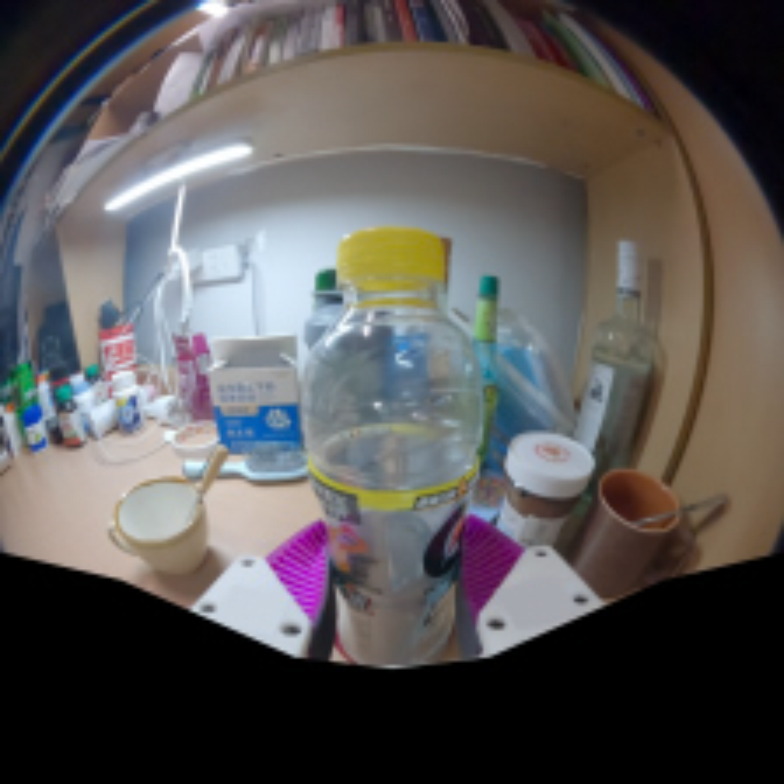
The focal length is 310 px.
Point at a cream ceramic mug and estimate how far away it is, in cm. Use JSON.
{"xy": [159, 526], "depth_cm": 20.4}
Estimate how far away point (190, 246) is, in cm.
55.5
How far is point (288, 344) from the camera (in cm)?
38.7
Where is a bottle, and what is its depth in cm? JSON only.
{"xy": [390, 439], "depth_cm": 7.8}
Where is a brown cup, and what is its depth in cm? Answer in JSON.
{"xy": [631, 533], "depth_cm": 16.3}
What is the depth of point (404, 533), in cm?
8.4
